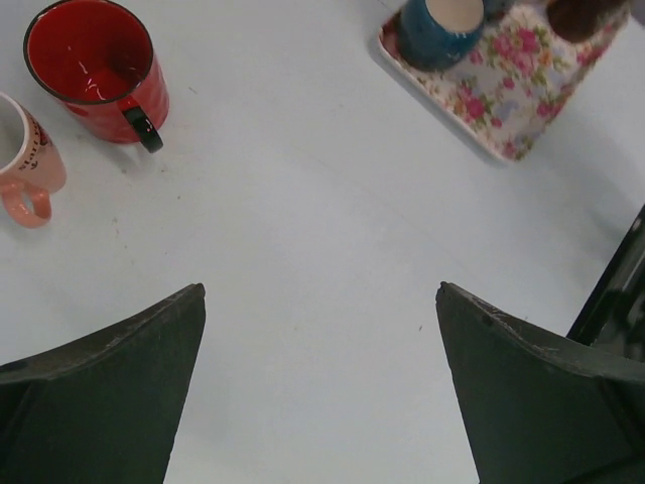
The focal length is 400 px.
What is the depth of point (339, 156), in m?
0.406
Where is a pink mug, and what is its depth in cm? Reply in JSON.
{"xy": [25, 162], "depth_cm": 27.6}
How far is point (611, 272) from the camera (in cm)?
44.8
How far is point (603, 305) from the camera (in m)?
0.438
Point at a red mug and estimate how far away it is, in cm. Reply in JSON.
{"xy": [96, 69], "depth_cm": 34.9}
